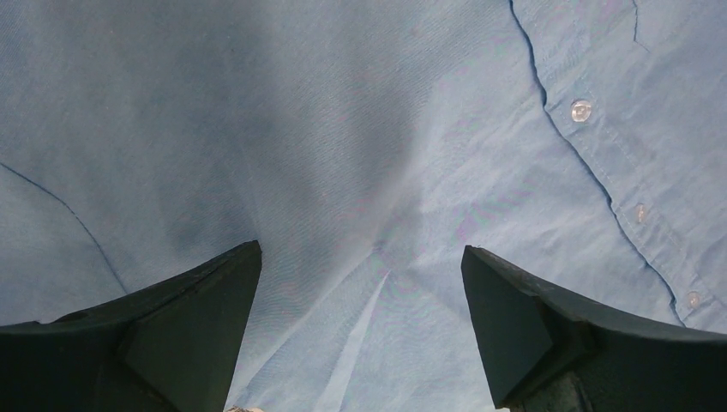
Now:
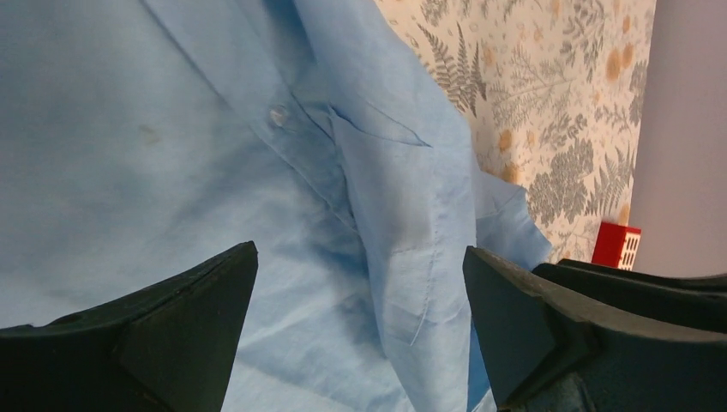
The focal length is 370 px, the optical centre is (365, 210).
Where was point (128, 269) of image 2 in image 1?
[299, 230]
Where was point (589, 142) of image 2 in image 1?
out of view
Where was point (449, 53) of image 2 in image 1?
out of view
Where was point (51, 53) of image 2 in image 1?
out of view
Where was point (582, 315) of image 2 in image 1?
on the gripper
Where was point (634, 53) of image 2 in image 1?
out of view
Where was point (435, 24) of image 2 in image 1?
out of view
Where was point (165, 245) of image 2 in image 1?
[337, 208]
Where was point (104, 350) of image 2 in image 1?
on the gripper
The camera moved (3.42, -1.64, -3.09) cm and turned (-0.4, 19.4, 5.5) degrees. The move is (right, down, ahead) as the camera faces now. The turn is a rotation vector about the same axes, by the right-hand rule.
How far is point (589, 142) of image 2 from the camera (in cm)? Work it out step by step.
Match in image 1: out of view, so can't triangulate
Depth by eye ≈ 45.8 cm
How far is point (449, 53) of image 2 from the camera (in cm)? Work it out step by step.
Match in image 1: out of view, so can't triangulate
Depth by eye ≈ 29.1 cm
